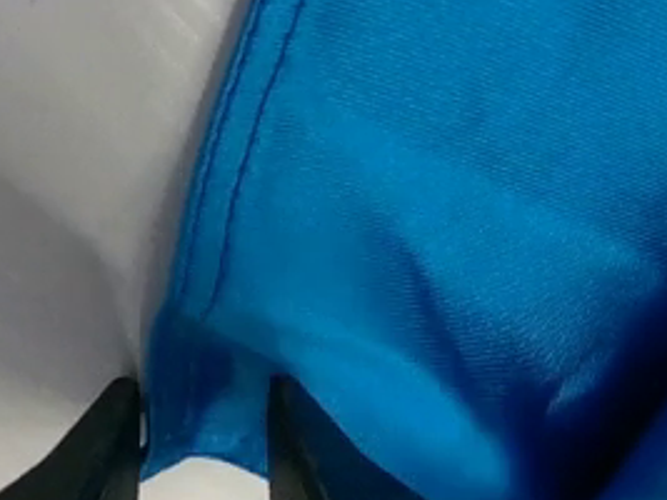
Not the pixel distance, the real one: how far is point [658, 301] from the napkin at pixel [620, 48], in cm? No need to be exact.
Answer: 5 centimetres
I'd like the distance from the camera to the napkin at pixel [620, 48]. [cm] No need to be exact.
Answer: 13 centimetres
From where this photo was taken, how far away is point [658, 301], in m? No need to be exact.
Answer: 0.17 metres
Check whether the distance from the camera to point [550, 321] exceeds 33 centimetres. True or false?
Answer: false
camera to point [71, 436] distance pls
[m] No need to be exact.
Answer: 0.11 metres
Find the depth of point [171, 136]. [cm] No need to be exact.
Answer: 12 centimetres
